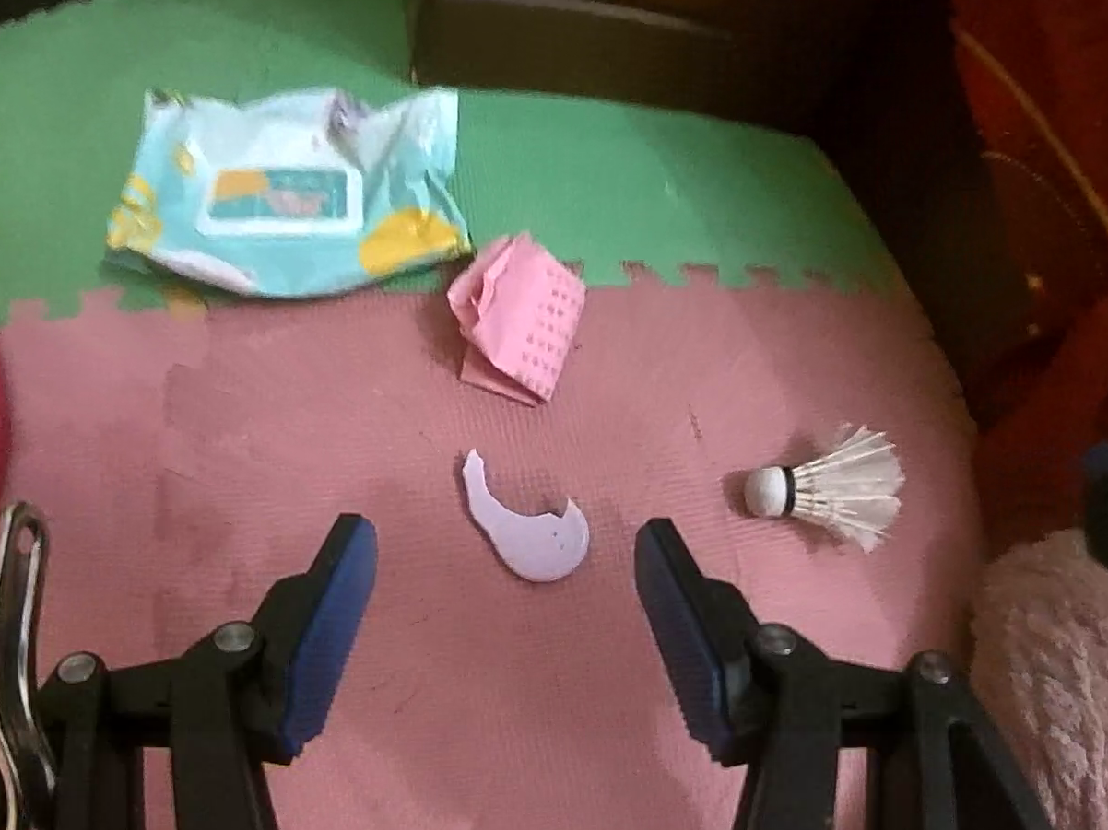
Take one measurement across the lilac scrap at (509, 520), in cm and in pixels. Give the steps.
Physical span ≈ 6.1 cm
Endpoints: (463, 495), (583, 560)
Span in the image = √((583 - 463)² + (560 - 495)²) = 136 px
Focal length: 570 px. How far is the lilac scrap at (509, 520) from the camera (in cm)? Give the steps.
Distance from the camera = focal length × physical span / span in the image = 570 × 6.1 / 136 = 25.6 cm
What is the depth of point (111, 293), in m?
0.27
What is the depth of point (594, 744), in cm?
20.6
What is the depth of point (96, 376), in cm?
24.5
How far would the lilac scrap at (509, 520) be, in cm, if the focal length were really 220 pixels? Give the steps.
Distance from the camera = focal length × physical span / span in the image = 220 × 6.1 / 136 = 9.9 cm
